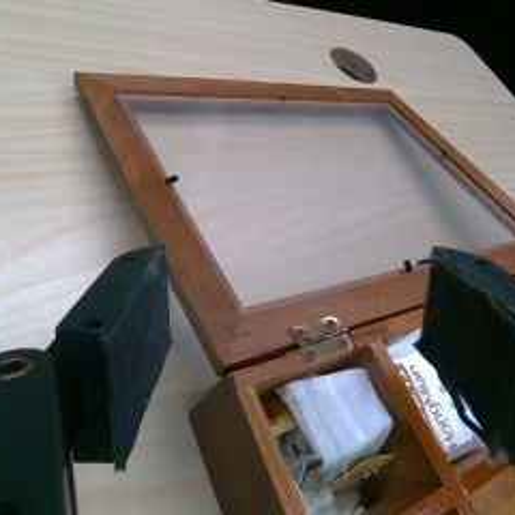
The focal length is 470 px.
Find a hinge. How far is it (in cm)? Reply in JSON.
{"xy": [320, 337], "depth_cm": 17.9}
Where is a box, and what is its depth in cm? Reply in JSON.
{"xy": [301, 187], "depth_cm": 30.2}
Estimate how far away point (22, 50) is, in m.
0.269
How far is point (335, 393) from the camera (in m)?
0.176
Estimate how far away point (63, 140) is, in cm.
24.5
